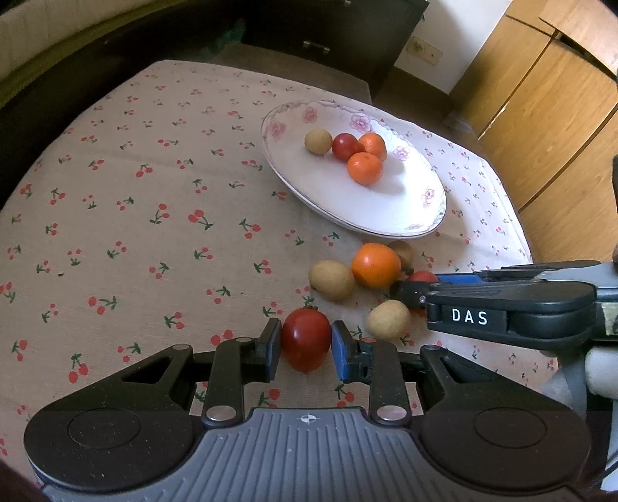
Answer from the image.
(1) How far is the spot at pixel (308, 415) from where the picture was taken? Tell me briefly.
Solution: Its depth is about 6 centimetres.
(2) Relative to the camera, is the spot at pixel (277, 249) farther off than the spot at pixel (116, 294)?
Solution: yes
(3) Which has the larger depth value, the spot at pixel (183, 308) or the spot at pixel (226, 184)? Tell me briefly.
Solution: The spot at pixel (226, 184) is deeper.
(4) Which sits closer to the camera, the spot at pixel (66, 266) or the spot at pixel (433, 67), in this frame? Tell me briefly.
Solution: the spot at pixel (66, 266)
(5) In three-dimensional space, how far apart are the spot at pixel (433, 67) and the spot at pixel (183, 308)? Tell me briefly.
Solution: About 153 centimetres apart.
